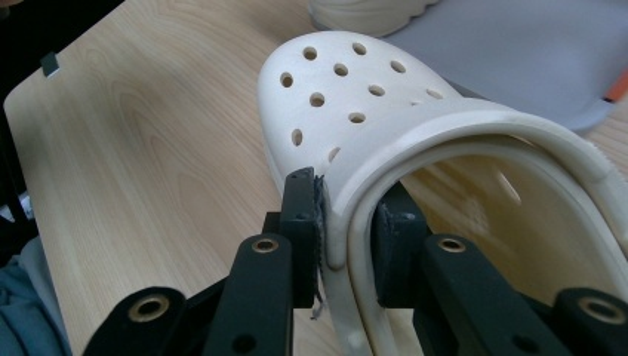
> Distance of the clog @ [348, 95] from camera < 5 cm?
no
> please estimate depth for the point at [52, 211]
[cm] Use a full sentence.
The point at [52, 211] lies at roughly 28.6 cm from the camera.
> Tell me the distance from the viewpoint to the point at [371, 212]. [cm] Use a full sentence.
From where the picture was taken, the point at [371, 212] is about 8.1 cm away.
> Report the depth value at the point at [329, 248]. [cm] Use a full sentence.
From the look of it, the point at [329, 248] is 8.2 cm from the camera.
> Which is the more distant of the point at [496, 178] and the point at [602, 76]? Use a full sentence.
In terms of distance to the camera, between the point at [496, 178] and the point at [602, 76] the larger belongs to the point at [602, 76].
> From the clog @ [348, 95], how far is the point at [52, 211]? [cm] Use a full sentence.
The straight-line distance between the clog @ [348, 95] and the point at [52, 211] is 30.0 cm.
